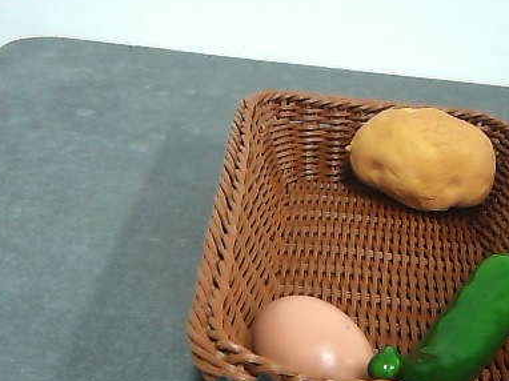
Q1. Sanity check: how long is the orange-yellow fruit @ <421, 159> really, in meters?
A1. close to 0.091 m

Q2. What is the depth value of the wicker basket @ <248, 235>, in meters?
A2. Around 0.301 m.

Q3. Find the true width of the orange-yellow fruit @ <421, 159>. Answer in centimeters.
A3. Somewhere near 6.5 cm.

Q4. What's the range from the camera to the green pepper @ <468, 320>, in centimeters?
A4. 27.5 cm or so.

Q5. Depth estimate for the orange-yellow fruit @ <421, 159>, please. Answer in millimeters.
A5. 371 mm.

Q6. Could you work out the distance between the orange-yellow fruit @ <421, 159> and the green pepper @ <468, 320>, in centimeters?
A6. Looks like 13.0 cm.

